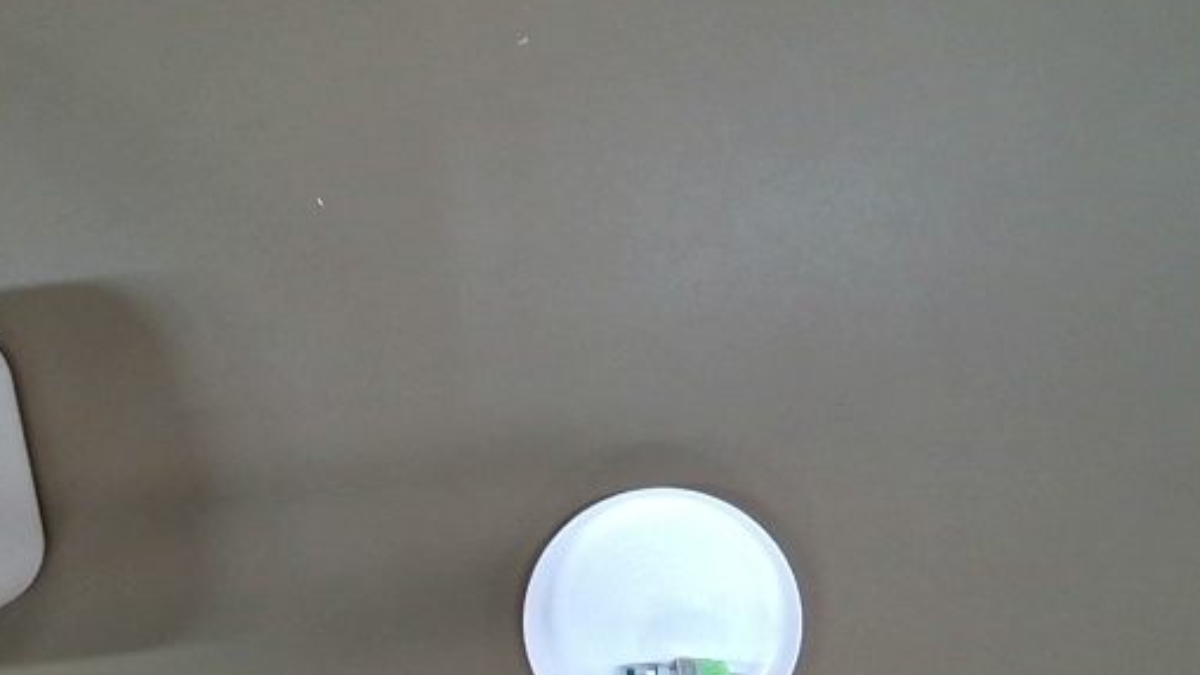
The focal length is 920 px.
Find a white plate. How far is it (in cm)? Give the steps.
Location: (661, 572)
Edge pixels: (524, 623), (800, 623)
Apparent size = 800 − 524 = 276 px
Physical size ≈ 18.3 cm
Depth = focal length × physical size ÷ apparent size = 920 × 18.3 ÷ 276 = 61.0 cm
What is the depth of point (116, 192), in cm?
59.7
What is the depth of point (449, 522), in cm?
61.7
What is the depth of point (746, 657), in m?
0.616
